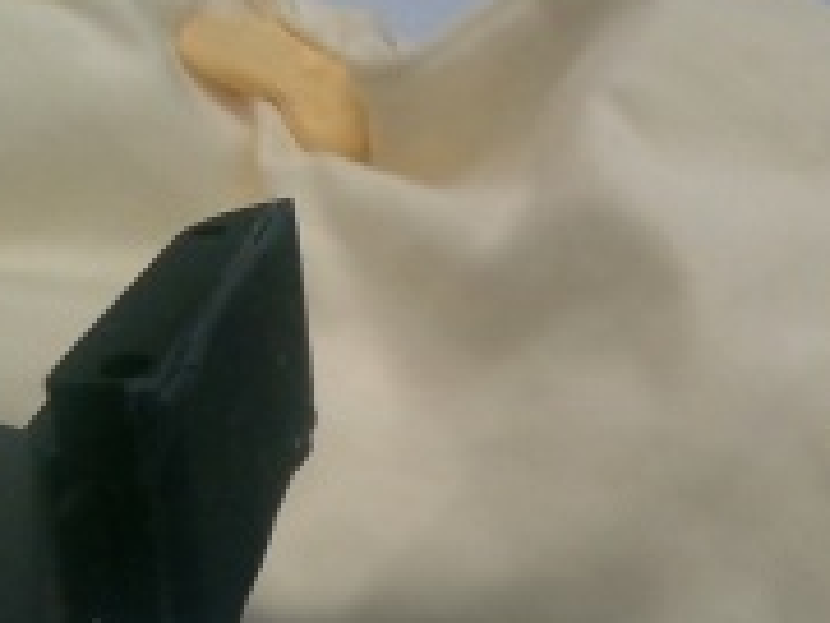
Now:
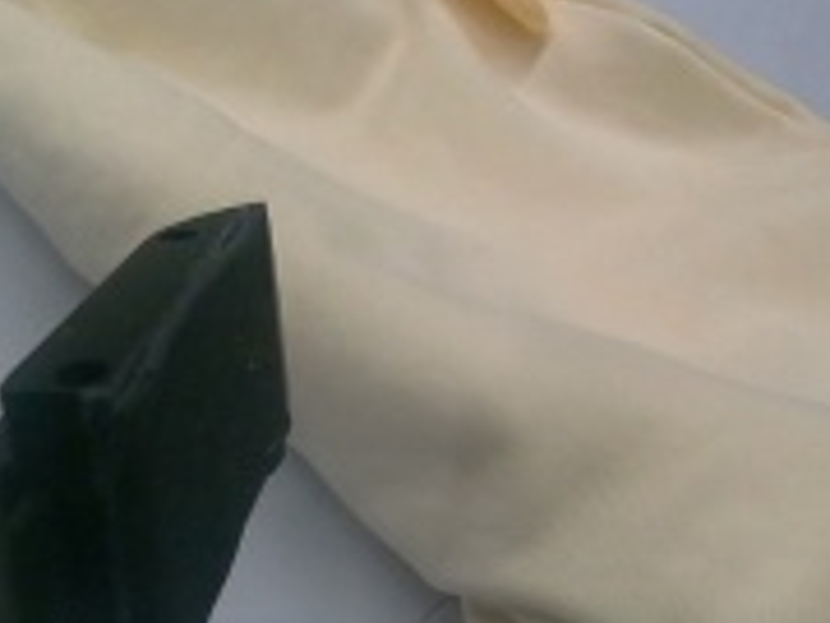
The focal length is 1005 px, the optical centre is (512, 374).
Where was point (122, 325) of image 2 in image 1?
on the gripper
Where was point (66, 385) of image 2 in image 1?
on the gripper
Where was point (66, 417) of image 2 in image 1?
on the gripper
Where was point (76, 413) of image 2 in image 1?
on the gripper
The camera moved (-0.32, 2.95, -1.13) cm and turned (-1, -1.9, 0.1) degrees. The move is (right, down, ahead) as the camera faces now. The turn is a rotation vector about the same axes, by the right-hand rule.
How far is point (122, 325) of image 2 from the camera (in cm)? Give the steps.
Same point in image 1: it moves with the camera, so can't triangulate
Depth by eye ~ 8.3 cm
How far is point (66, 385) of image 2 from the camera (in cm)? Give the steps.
Same point in image 1: it moves with the camera, so can't triangulate
Depth by eye ~ 7.6 cm
